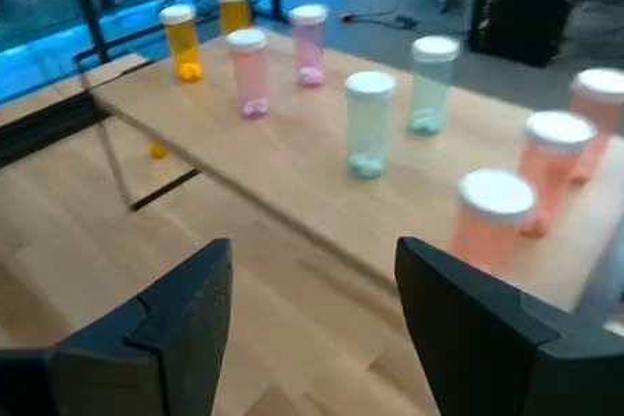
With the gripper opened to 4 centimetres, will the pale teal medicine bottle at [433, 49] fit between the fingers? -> yes
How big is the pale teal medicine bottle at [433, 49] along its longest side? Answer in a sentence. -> I'd guess 6.6 centimetres.
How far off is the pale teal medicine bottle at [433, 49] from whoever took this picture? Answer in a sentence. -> The pale teal medicine bottle at [433, 49] sits about 27.9 centimetres away.
